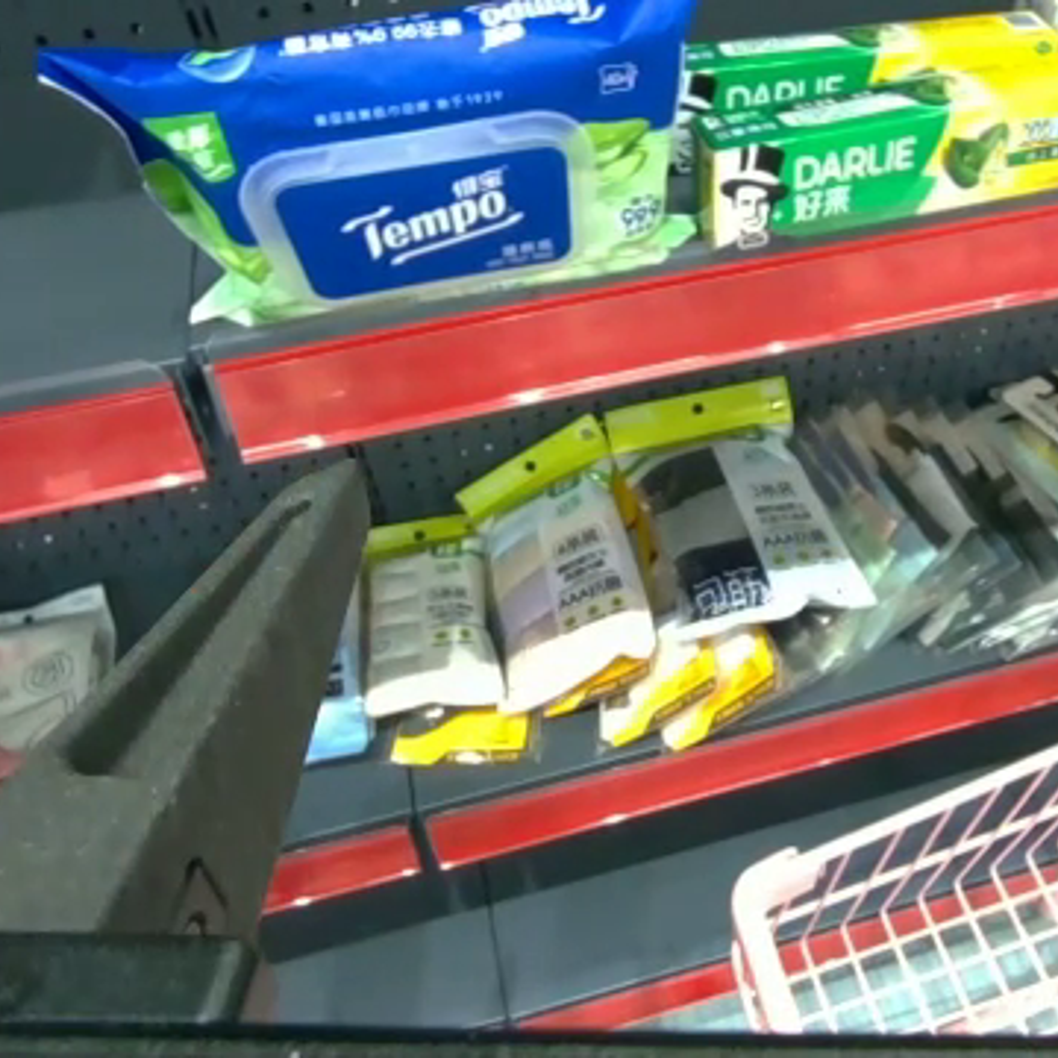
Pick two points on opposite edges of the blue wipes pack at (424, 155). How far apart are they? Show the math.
Physical size ≈ 16.2 cm
Edges: (149, 186), (669, 128)
Size in the image = √((669 − 149)² + (186 − 128)²) = 523 px
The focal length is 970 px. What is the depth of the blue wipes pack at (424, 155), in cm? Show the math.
Depth = focal length × physical size / size in the image = 970 × 16.2 / 523 = 30.0 cm
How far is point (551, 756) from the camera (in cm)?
67.4
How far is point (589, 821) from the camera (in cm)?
67.7
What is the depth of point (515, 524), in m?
0.735
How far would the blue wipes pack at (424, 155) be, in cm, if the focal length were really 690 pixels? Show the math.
Depth = focal length × physical size / size in the image = 690 × 16.2 / 523 = 21.4 cm
